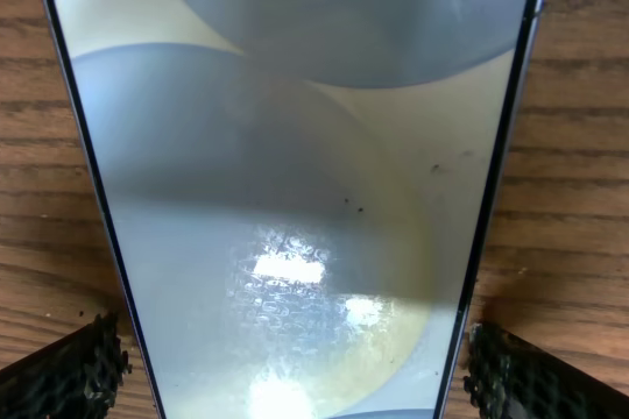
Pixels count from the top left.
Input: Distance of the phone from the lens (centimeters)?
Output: Roughly 6.8 centimeters.
